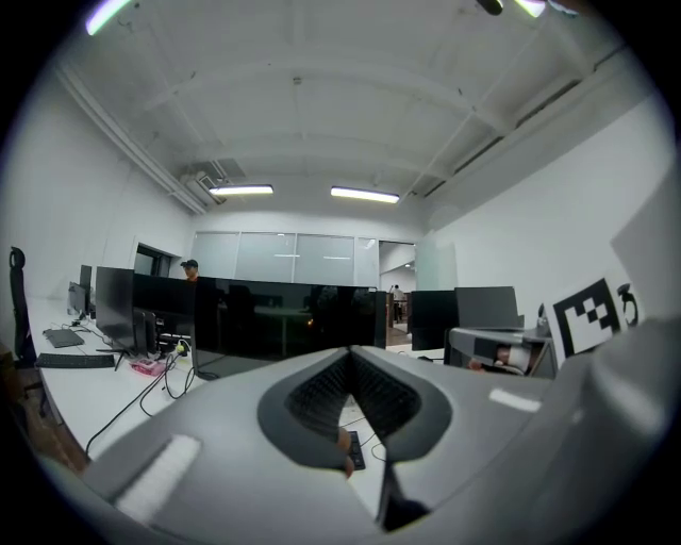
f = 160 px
Prompt: Tell me if pixel <306, 229> is beyond 500 centimetres from the camera.
Response: no

Prompt: Tell me if pixel <263, 218> is beyond 400 centimetres from the camera.
Response: no

Prompt: Tell me if pixel <484, 253> is beyond 400 centimetres from the camera.
Response: no

Prompt: Tell me if pixel <400, 185> is beyond 150 centimetres from the camera.
Response: yes

Prompt: Tell me if pixel <324, 265> is beyond 640 centimetres from the camera.
Response: no

Prompt: Tell me if pixel <389, 233> is beyond 710 centimetres from the camera.
Response: no

Prompt: depth of pixel <344, 158>
(in cm) Round it. Don't use digits.
Response: two hundred thirty-four centimetres

Prompt: How far is pixel <306, 229> away from pixel <263, 218>? (in cm) Round it. Don't use digits.
Response: ninety-four centimetres

